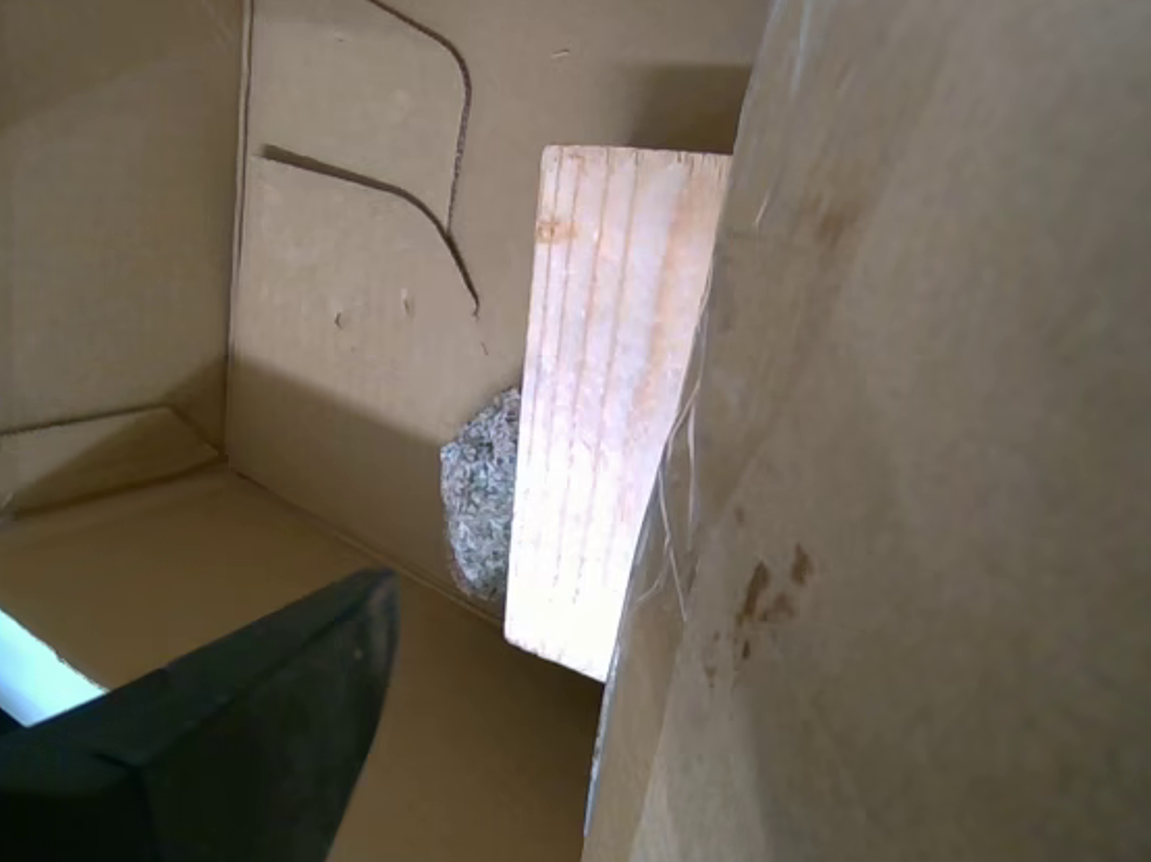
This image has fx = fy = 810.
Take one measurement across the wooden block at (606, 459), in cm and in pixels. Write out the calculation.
Real size: about 12.2 cm
Endpoints: (586, 673), (637, 150)
Size in pixels = sqrt((637 - 586)^2 + (673 - 150)^2) = 525 px
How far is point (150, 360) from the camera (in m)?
0.278
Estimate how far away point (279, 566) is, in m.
0.272
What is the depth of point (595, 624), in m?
0.195
